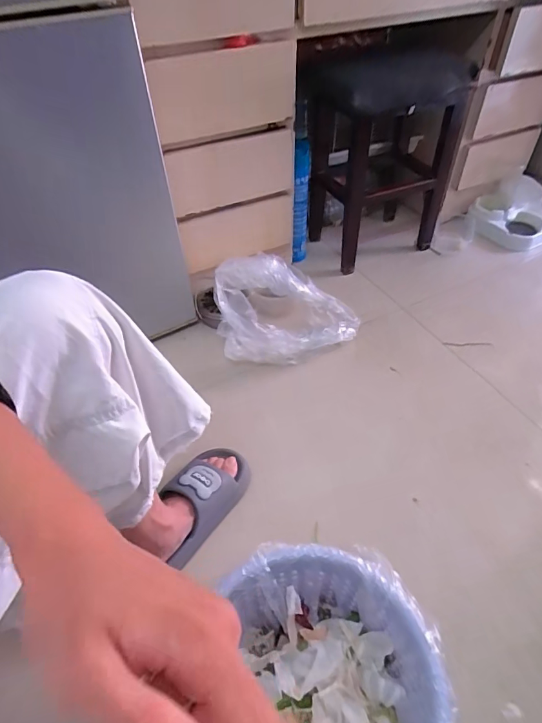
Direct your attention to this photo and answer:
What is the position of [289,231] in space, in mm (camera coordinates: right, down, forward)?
(48, -341, 1114)

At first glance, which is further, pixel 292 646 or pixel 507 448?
pixel 507 448

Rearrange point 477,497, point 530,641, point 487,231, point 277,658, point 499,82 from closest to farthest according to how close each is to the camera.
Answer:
point 277,658
point 530,641
point 477,497
point 499,82
point 487,231

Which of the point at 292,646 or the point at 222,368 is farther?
the point at 222,368

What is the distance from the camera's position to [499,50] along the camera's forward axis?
104.8cm

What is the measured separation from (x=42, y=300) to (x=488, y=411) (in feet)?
2.910

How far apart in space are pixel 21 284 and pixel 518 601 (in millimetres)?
834

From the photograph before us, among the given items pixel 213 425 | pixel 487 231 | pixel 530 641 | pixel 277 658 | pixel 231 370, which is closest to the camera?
pixel 277 658

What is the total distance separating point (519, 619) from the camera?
0.675 meters

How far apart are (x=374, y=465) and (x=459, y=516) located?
173mm

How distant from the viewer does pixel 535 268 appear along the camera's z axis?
1.260 meters

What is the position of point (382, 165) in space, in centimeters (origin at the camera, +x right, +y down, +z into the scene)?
(35.5, -62.2, 134.6)

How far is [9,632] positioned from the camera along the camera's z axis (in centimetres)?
65.8

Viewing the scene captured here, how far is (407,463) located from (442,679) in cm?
44.9

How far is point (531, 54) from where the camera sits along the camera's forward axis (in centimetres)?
110.3

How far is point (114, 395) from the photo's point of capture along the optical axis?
37.1cm

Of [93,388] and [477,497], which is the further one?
[477,497]

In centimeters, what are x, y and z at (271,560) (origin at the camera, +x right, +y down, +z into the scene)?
(0.1, 22.6, 48.3)

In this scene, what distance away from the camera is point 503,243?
1.321 metres

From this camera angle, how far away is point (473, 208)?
4.531 ft

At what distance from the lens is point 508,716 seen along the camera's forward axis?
0.588 m

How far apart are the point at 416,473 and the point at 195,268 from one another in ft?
2.321

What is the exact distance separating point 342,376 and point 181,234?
50.7cm
